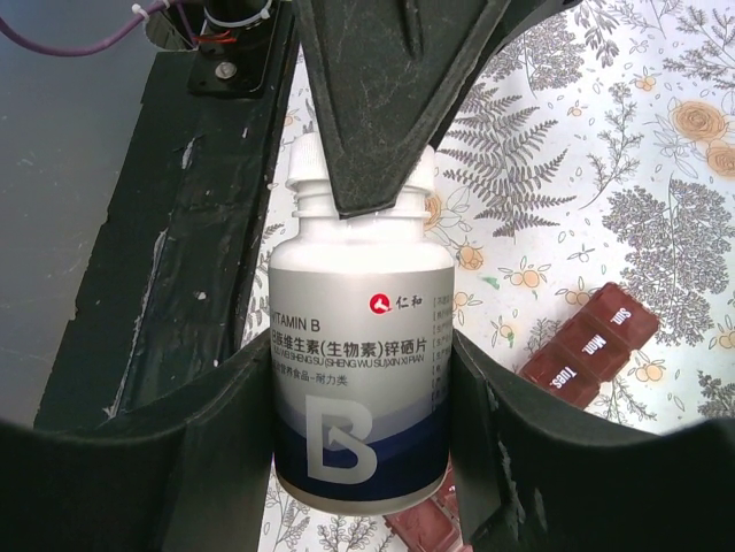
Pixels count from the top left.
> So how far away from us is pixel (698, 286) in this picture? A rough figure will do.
0.30 meters
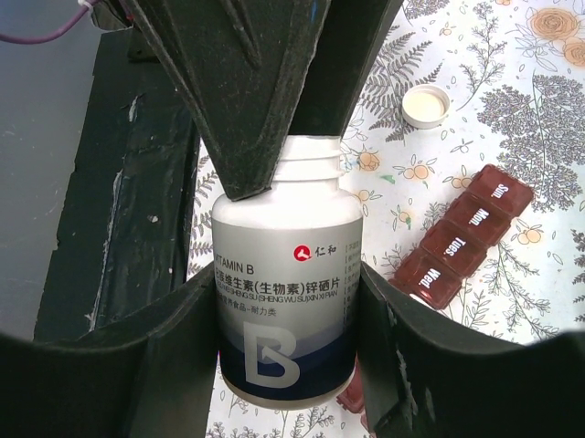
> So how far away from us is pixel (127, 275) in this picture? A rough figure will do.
0.31 meters
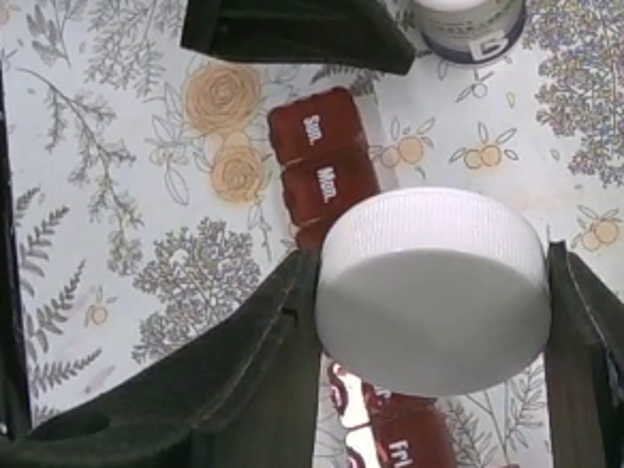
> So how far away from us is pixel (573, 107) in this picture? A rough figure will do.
0.36 meters
